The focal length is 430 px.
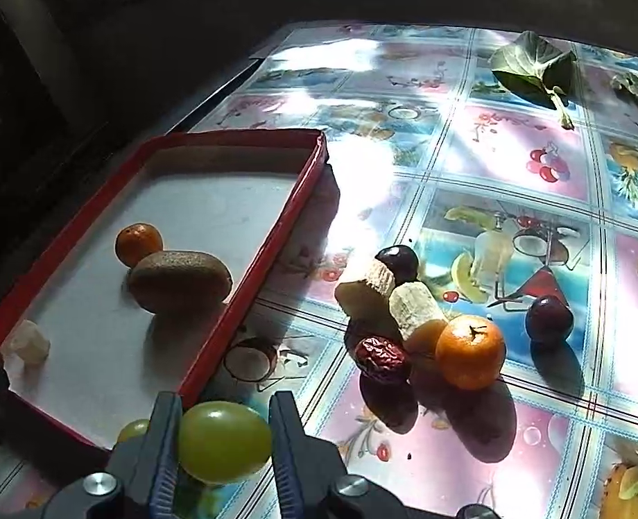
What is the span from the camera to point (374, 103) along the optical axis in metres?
0.427

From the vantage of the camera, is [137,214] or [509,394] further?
[137,214]

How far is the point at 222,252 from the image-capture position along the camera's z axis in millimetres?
302

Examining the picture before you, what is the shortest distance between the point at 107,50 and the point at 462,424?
2016mm

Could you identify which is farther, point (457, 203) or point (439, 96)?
point (439, 96)

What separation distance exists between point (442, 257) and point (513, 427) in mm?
116

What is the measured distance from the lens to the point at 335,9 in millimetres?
1242

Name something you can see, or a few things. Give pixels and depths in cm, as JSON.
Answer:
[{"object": "green grape", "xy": [224, 442], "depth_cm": 9.5}]

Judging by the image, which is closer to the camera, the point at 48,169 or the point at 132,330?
the point at 132,330

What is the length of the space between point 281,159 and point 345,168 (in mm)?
56

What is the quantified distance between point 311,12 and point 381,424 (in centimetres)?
141.7

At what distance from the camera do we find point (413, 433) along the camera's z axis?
19.0cm

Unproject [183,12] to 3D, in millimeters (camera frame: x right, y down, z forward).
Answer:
(-468, -984, 1411)

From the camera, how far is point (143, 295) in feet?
0.789

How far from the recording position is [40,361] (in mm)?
255

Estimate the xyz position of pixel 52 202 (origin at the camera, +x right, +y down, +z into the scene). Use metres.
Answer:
(-0.867, -0.210, 1.207)

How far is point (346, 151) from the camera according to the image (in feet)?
1.218

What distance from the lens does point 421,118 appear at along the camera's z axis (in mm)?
389
